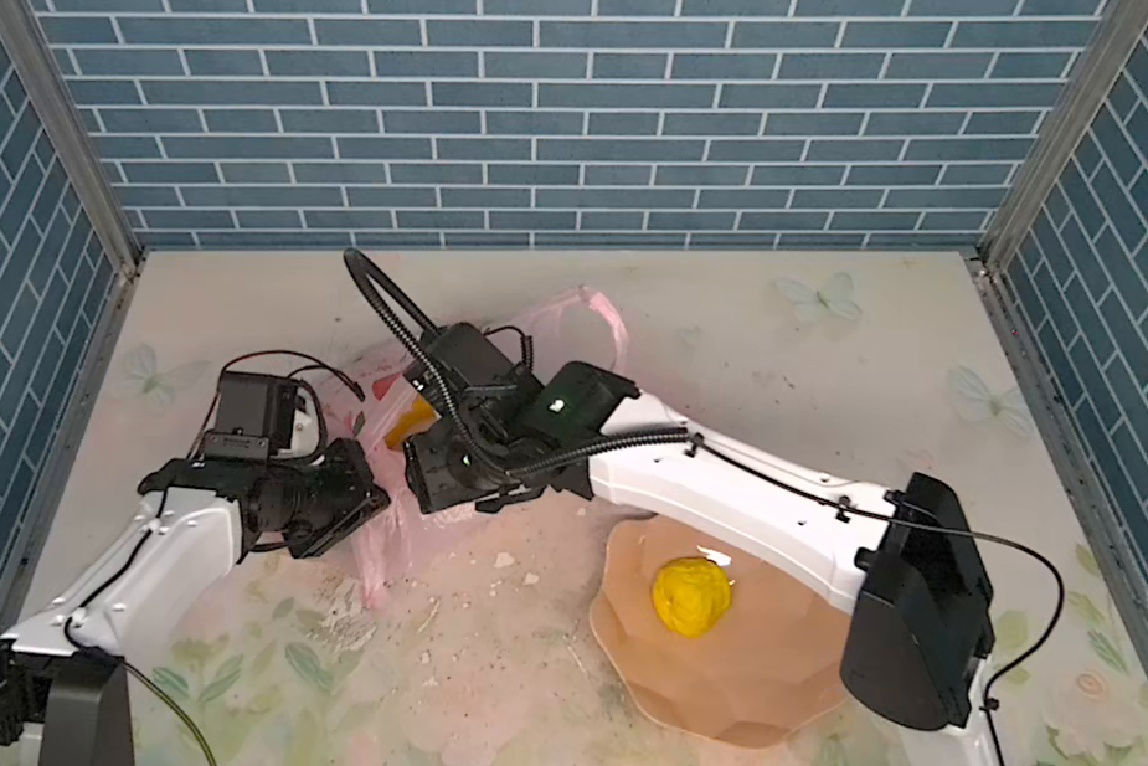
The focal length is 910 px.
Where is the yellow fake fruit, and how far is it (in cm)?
(695, 594), 86.4 cm
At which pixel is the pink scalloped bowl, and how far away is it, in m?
(654, 661), 0.881 m
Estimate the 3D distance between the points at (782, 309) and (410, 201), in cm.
50.9
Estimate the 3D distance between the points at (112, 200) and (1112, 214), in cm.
121.7
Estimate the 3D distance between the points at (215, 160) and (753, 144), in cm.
68.0
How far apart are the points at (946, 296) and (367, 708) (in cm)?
89.2
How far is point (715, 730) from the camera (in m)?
0.794
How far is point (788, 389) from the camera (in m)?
1.102
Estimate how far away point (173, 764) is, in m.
0.819
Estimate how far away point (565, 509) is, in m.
0.990
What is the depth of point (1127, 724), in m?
0.861
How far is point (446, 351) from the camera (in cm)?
63.1
